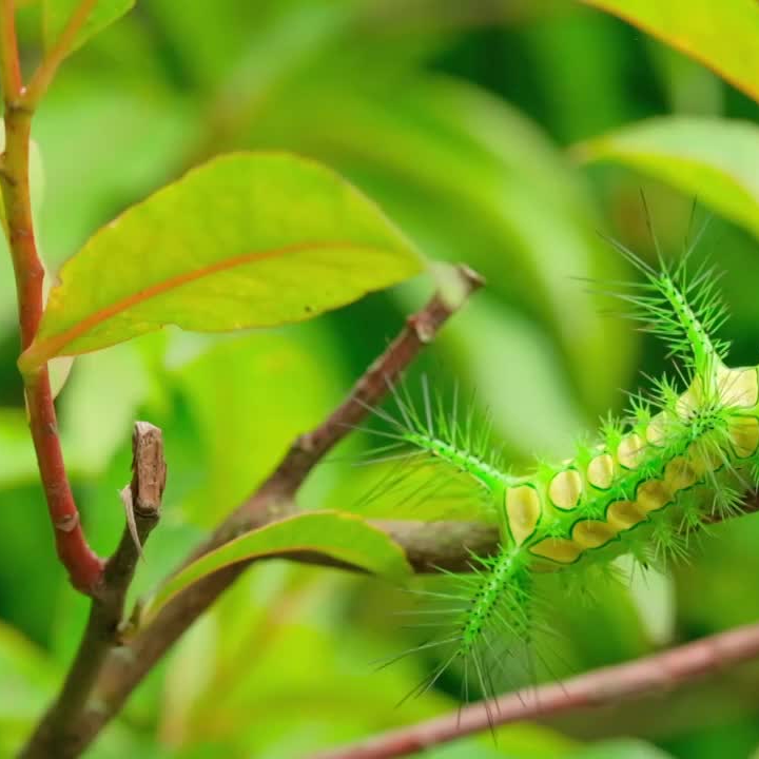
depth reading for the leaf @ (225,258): 123 millimeters
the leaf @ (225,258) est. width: 10 millimeters
